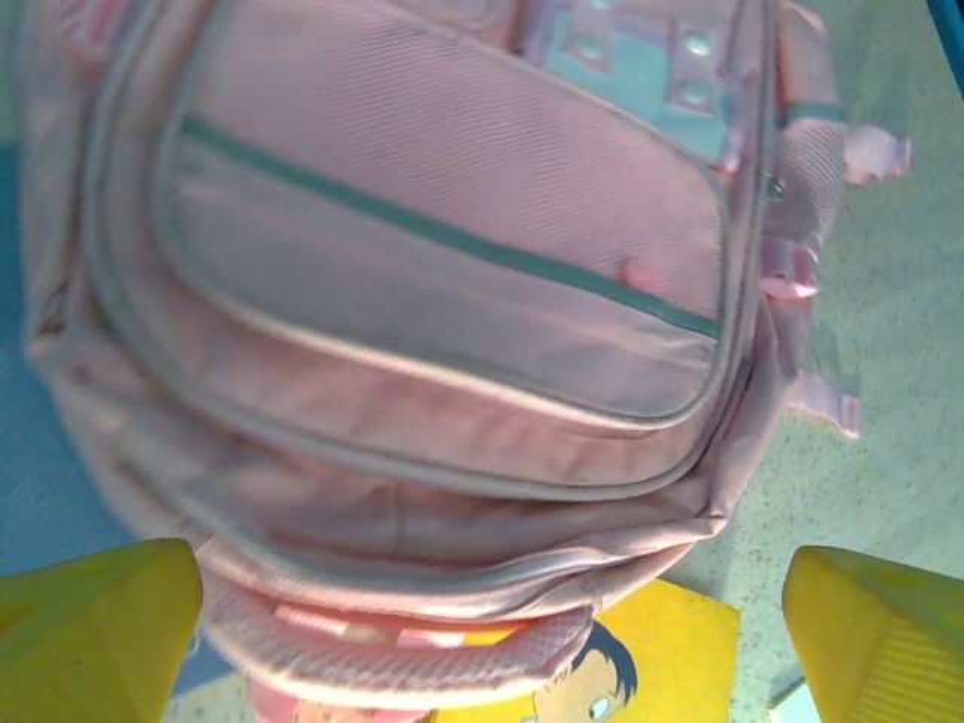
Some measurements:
the depth move for the backpack at (x=419, y=294) to reach the pink strap at (x=878, y=157), relative to the camera, is farther
Carrying the backpack at (x=419, y=294) to the pink strap at (x=878, y=157) means a horizontal move to the right in the frame.
Keeping the gripper fixed, to line up with it the yellow cartoon book at (x=657, y=658) would have to be pushed in this view to the left.
the on-screen vertical direction for getting the yellow cartoon book at (x=657, y=658) to the pink strap at (x=878, y=157) is up
In this shot, the vertical image direction of the backpack at (x=419, y=294) with respect to the pink strap at (x=878, y=157) is down.
